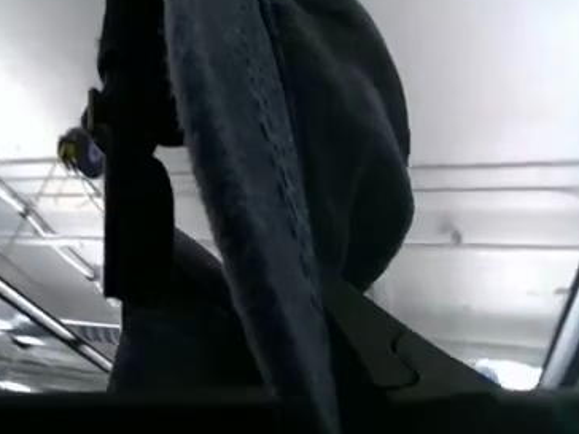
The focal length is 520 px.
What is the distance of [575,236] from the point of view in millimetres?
2994

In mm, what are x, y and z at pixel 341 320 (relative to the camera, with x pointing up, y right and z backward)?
(-16, 8, -80)

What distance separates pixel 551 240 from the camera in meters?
3.072

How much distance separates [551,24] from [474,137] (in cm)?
66.3

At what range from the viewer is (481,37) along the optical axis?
2076 mm

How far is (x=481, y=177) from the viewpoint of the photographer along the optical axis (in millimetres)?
2760

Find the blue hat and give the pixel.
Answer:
[263,199]

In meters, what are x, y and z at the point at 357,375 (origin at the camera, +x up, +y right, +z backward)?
(-0.021, 0.009, -0.069)

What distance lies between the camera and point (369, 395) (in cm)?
6.5

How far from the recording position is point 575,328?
2203 mm

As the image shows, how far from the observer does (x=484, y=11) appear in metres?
1.983

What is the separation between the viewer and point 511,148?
2.565 metres
